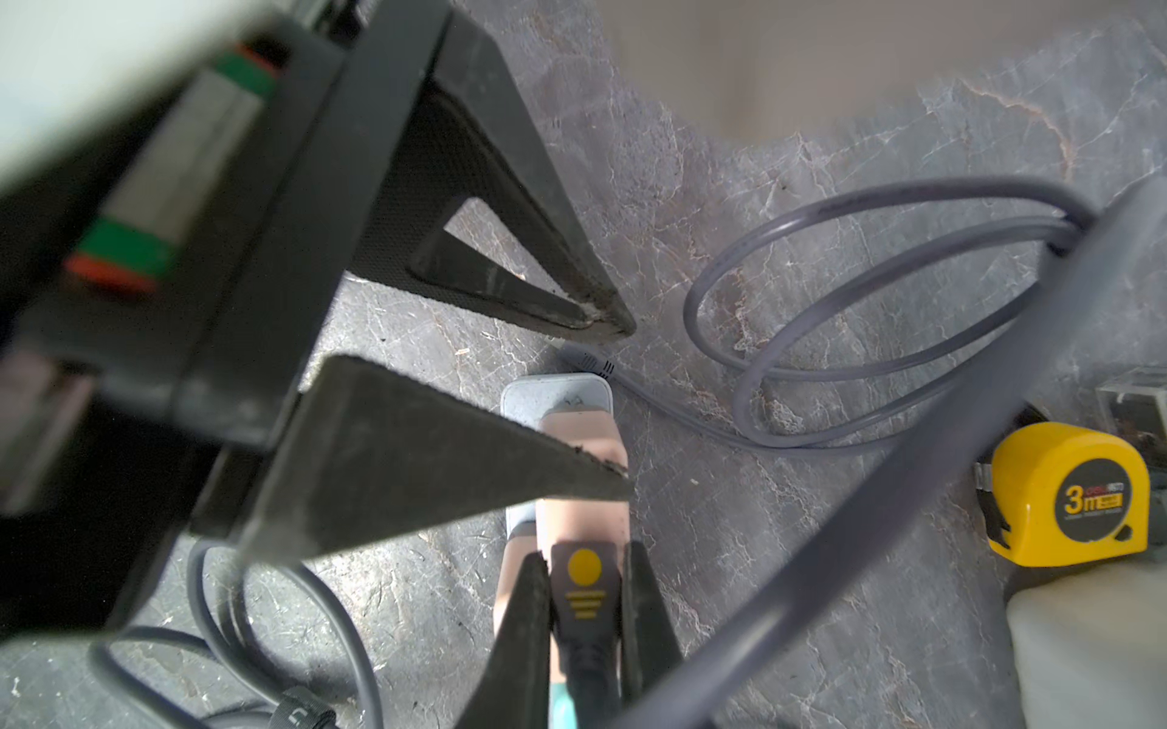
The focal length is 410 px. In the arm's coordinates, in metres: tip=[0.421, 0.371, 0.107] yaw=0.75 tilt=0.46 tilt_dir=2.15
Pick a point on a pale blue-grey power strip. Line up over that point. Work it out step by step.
Pale blue-grey power strip: at (556, 391)
Where the gripper would land: (560, 468)
Offset right in the image ~ -0.003 m
Offset up in the image ~ 0.036 m
Image right, in the arm's axes = (cos(yaw), sin(yaw)) = (cos(0.75), sin(0.75)) = (0.732, 0.682)
Image up, in the arm's axes = (-sin(yaw), cos(yaw)) = (-0.682, 0.732)
Move = offset right * image right + offset up * image up = -0.003 * (0.732, 0.682) + 0.036 * (-0.682, 0.732) = (-0.027, 0.024) m
Goal = tip + move = (0.421, 0.371) + (-0.027, 0.024) = (0.394, 0.395) m
Distance to move = sqrt((-0.027)**2 + 0.024**2) = 0.036 m
Lined up to begin with (within 0.02 m)? 0.036 >= 0.02, so no
